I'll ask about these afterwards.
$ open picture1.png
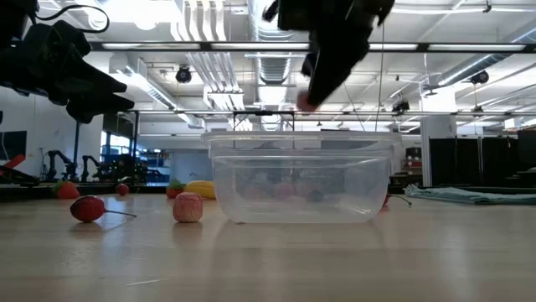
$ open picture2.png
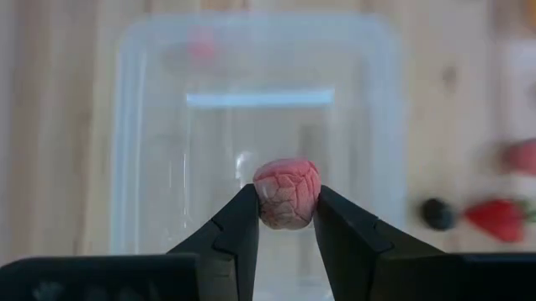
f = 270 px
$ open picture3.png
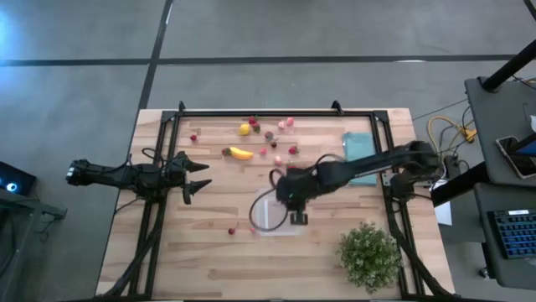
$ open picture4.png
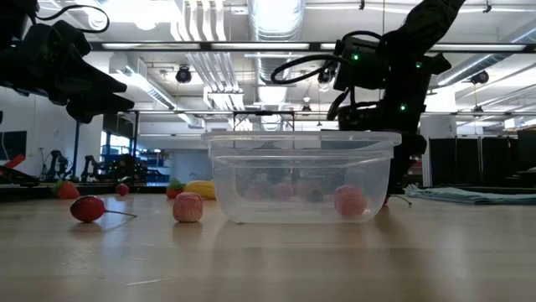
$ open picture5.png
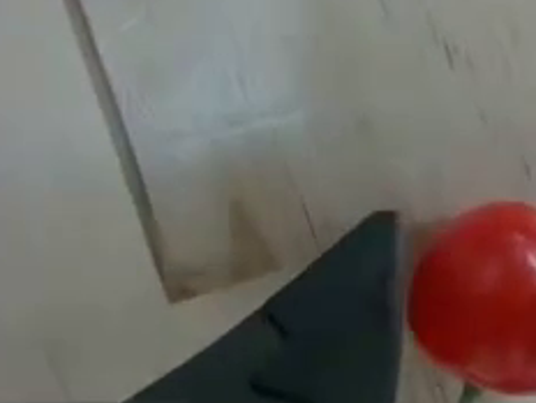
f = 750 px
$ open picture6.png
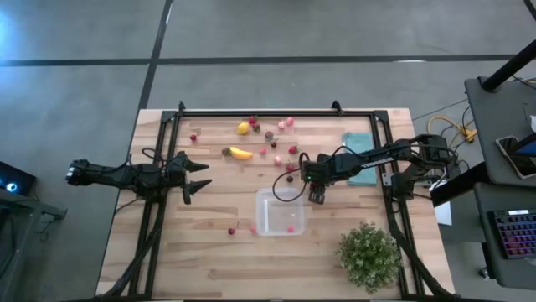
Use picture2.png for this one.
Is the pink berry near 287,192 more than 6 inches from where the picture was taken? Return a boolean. false
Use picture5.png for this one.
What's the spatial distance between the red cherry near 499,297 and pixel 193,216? 1.8 inches
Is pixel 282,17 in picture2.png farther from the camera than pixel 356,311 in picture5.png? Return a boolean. true
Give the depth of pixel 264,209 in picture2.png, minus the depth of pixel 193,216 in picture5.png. -0.8 inches
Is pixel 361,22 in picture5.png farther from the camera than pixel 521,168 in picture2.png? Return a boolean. false
